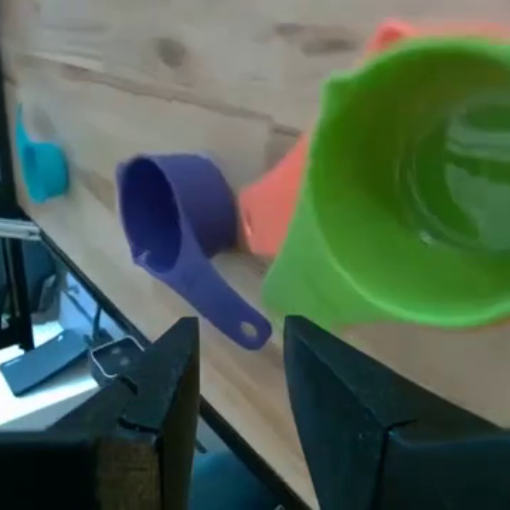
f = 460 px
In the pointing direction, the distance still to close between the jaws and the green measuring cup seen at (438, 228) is 6.9 centimeters.
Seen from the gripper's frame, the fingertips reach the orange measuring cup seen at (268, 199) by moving 1.7 centimeters right, 1.1 centimeters up and 9.2 centimeters forward.
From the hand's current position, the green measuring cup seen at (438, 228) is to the right.
